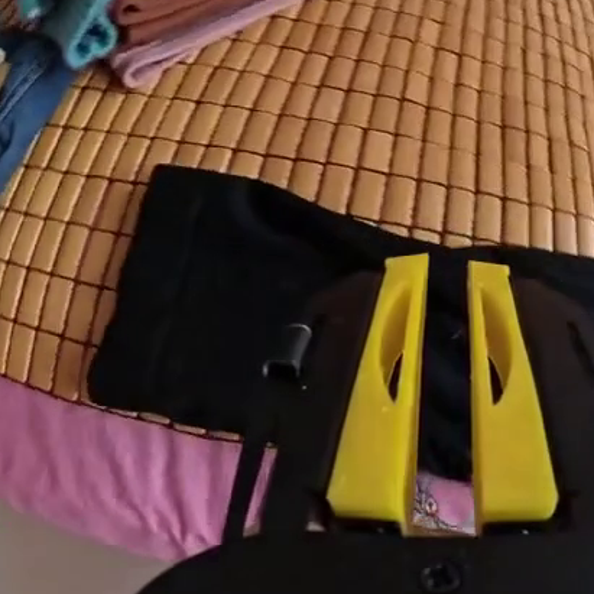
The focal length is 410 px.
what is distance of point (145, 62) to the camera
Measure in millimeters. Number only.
339

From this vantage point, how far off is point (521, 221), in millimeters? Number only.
307

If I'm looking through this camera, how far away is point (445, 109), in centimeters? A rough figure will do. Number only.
34

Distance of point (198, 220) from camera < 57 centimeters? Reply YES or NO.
YES

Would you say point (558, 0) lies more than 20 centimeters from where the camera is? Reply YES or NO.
YES

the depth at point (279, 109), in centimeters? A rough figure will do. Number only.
35

